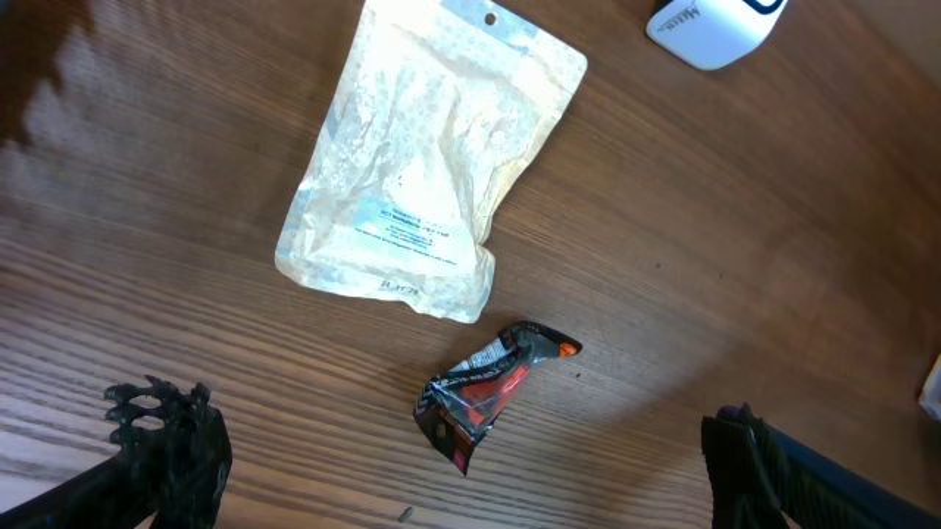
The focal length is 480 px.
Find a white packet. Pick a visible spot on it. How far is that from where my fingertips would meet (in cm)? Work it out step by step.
Where the fingertips would meet: pixel (467, 434), depth ≈ 9.5 cm
White packet: pixel (459, 80), depth ≈ 32.4 cm
Ahead = object depth - fingertip depth = 32.4 - 9.5 = 22.9 cm
Right of the fingertips ≈ -0.8 cm
Down from the fingertips ≈ -16.0 cm
Straight-line distance = √(ahead² + right² + down²) = √(22.9² + (-0.8)² + (-16.0)²) = 27.9 cm
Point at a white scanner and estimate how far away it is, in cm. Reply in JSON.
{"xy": [710, 30], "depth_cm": 38.8}
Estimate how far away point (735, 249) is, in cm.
46.9
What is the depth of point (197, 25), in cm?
28.8
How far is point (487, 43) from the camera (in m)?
0.34
